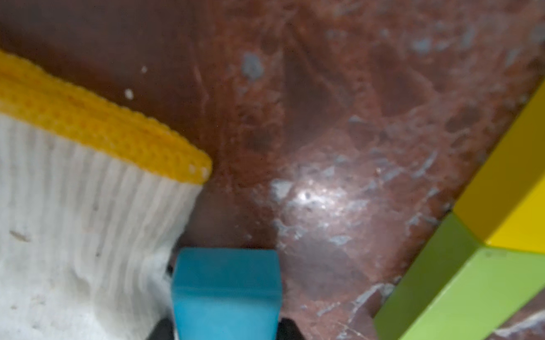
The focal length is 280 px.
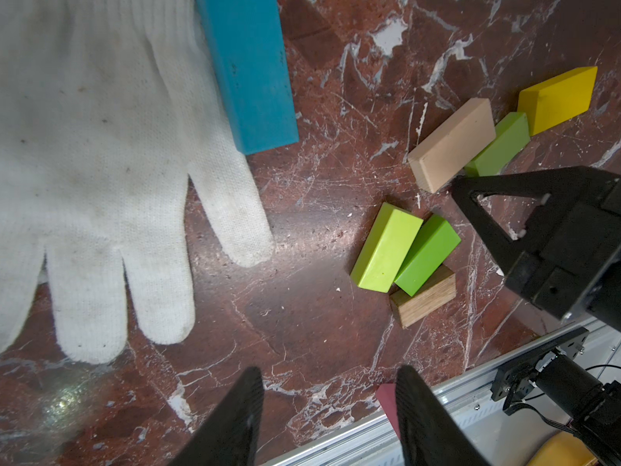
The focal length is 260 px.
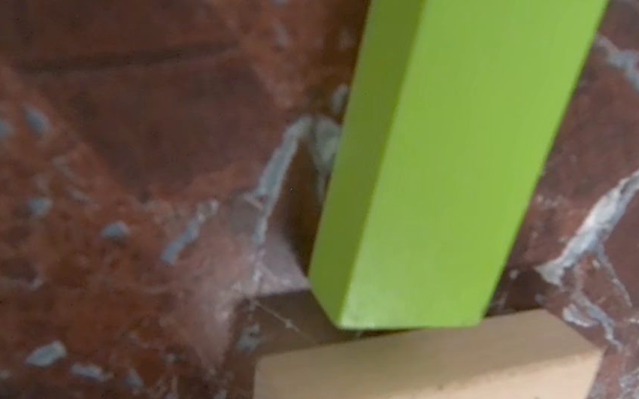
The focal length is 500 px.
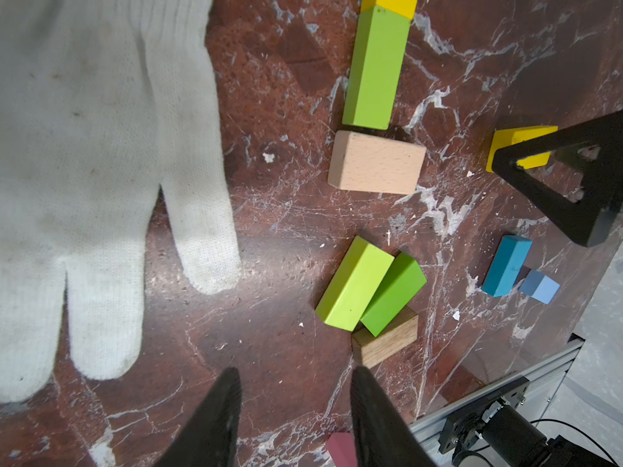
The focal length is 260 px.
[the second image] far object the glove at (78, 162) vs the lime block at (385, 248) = lime block
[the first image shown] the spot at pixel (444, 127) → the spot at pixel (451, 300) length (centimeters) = 5
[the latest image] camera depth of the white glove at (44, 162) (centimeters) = 9
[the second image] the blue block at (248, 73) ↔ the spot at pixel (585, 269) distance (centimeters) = 16
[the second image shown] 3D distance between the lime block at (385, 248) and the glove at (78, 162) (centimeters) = 17
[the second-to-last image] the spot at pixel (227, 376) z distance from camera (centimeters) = 7
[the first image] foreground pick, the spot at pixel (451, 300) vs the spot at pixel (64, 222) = spot at pixel (64, 222)
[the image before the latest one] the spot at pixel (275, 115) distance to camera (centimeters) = 6
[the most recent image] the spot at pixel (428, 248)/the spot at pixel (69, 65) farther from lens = spot at pixel (428, 248)
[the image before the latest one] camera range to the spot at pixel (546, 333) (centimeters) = 9
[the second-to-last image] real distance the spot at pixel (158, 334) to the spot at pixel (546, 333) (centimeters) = 7
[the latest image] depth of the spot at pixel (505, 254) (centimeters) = 28
